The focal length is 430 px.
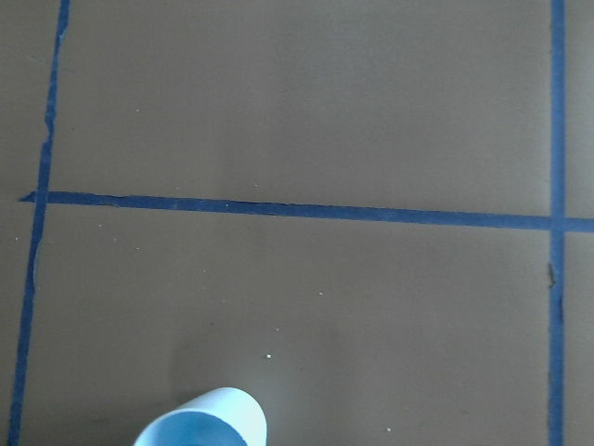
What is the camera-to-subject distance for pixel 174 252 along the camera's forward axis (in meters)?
0.33

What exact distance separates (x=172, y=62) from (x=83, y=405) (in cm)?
27.7

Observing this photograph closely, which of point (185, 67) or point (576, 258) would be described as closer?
point (576, 258)

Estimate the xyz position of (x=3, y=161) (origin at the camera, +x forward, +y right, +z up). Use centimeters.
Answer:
(35.1, -24.2, 5.0)

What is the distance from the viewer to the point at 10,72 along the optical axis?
357 mm

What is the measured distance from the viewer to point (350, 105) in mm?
331

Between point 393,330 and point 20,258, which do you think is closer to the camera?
point 393,330

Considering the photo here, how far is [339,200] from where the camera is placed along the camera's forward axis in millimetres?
326

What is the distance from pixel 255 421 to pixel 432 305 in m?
0.15

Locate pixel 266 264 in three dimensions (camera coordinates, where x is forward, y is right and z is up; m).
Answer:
(0.326, -0.024, -0.032)

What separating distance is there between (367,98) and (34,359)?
0.33 metres

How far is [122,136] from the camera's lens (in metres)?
0.34

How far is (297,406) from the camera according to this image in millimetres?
314

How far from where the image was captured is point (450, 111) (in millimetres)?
324

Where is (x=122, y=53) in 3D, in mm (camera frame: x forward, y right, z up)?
(350, -143, 137)

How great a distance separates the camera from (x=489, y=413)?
0.995 ft

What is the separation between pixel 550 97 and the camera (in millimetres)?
319

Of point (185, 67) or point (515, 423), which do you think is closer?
point (515, 423)

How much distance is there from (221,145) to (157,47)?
0.10m

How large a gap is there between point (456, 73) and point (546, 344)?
208 mm

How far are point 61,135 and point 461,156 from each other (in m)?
0.32
